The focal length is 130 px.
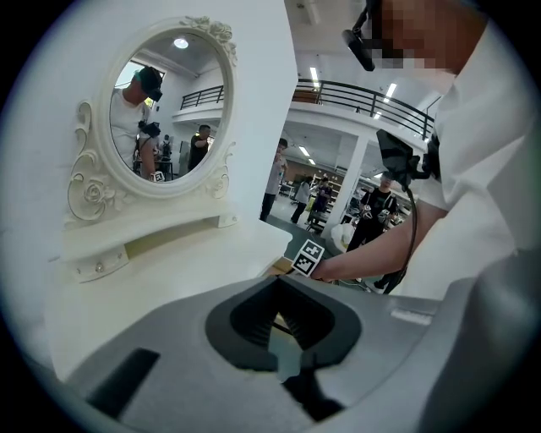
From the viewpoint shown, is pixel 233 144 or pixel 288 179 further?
pixel 288 179

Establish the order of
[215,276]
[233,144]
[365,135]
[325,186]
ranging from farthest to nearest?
[325,186]
[365,135]
[233,144]
[215,276]

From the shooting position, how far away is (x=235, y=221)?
0.671 m

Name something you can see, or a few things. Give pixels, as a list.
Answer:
- oval mirror [161, 101]

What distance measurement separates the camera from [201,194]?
54.6 cm

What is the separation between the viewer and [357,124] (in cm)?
216.9

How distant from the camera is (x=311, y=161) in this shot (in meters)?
4.554

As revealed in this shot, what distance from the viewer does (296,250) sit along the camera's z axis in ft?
7.574

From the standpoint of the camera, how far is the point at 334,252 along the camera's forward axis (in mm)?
2381

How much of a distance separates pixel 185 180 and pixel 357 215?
3.408 metres

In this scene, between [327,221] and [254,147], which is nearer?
[254,147]

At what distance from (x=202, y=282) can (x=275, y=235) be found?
0.467 metres

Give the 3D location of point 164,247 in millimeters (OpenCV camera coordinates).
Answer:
(-379, 111, 360)

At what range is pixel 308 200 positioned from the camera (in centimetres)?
416.7

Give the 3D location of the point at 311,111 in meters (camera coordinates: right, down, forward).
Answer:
(0.883, -2.413, 2.400)

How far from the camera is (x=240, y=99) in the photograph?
484 mm

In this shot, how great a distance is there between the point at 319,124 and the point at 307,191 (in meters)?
2.110

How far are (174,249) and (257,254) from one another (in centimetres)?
31.6
